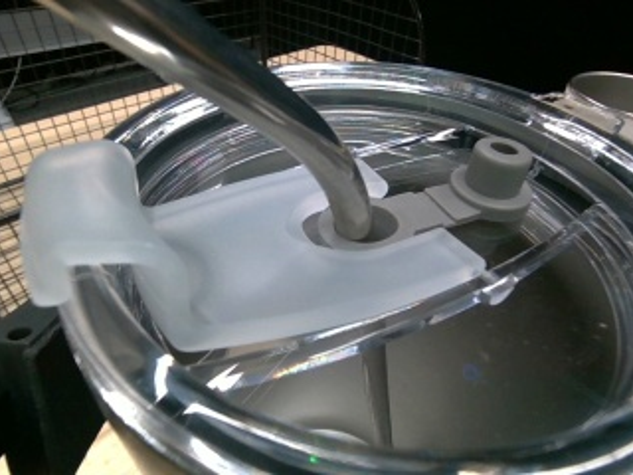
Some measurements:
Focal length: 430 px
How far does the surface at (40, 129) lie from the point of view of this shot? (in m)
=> I'd estimate 0.442 meters.
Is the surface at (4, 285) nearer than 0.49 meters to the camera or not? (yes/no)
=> Yes.
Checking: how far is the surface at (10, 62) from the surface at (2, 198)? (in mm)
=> Roughly 1971 millimeters in a straight line.
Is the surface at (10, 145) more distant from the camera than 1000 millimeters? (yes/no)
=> No.
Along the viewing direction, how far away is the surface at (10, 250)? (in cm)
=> Roughly 29.7 centimeters.
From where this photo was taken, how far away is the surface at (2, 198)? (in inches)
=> The camera is 13.7 inches from the surface at (2, 198).
